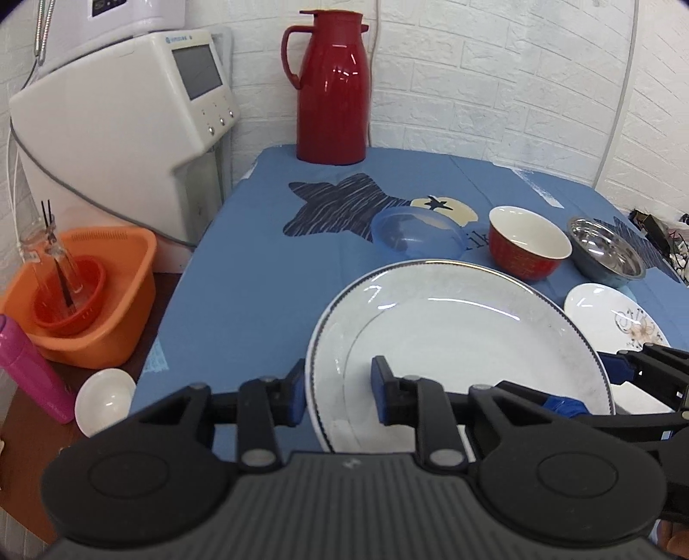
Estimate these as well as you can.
> Check: the spot at pixel (175, 407) nearer than 200 millimeters to camera?
yes
> Check: the spot at pixel (95, 262) nearer than 820 millimeters to camera?
yes
> Check: the spot at pixel (475, 379) nearer than 350 millimeters to camera?
yes
